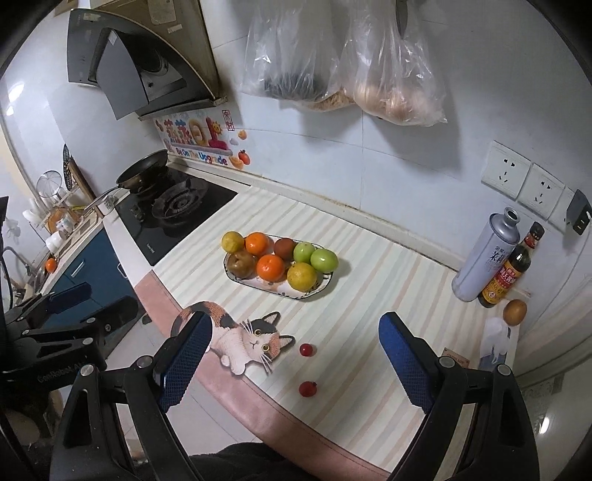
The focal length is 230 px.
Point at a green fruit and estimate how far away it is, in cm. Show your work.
Location: (323, 259)
Endpoints: (311, 255), (337, 266)
Size in pixels = √((337 − 311)² + (266 − 255)²) = 28 px
Real size ≈ 5.9 cm
Depth = focal length × real size ÷ size in pixels = 230 × 5.9 ÷ 28 = 48.5 cm
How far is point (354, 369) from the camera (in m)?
0.382
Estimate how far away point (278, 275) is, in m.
0.505
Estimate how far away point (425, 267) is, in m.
0.499
